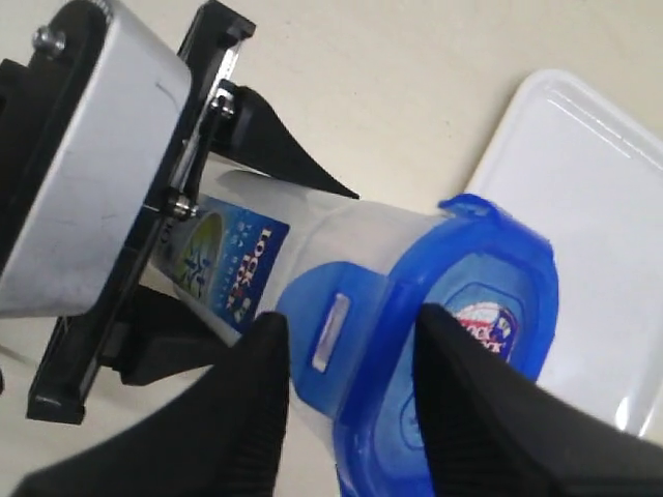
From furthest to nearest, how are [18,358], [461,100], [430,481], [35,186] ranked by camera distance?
[461,100] → [18,358] → [430,481] → [35,186]

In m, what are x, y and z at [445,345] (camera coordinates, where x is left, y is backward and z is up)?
(-0.021, -0.094, -0.022)

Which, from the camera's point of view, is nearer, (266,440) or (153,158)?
(266,440)

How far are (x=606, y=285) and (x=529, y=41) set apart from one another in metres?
0.167

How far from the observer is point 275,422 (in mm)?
93

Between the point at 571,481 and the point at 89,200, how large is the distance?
100 millimetres

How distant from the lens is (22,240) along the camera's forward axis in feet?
0.332

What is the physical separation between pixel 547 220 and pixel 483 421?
28.7 cm

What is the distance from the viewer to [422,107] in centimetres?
31.3

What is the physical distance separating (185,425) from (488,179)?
0.926ft

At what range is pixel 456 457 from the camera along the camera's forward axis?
80 millimetres

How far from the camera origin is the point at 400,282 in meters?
0.106

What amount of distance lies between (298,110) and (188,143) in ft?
0.510

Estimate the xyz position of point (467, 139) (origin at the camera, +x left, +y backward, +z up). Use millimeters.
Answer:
(-85, -320, 55)

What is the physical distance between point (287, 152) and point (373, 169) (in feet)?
0.477

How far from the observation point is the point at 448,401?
8.5 cm

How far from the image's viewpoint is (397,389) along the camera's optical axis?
114 mm

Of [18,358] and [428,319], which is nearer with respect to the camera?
[428,319]

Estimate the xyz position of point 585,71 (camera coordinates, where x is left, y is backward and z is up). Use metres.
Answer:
(-0.168, -0.340, 0.103)

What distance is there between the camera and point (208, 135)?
150mm

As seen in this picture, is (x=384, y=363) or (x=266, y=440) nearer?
(x=266, y=440)

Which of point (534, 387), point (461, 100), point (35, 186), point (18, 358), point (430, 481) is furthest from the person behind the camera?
point (461, 100)

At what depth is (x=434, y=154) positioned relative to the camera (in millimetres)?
314
